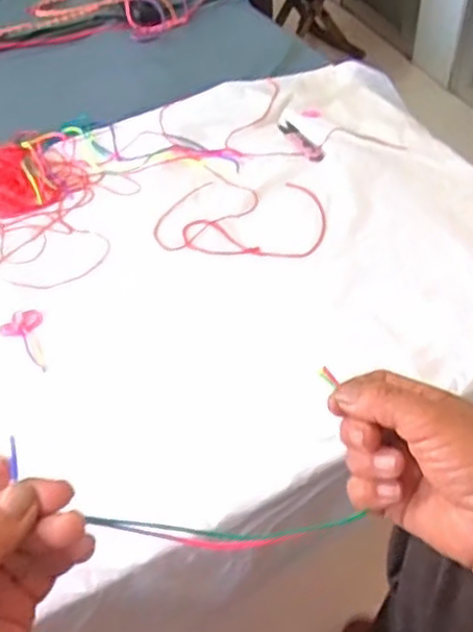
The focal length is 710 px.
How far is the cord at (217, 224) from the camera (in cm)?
80.8
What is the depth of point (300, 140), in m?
0.912
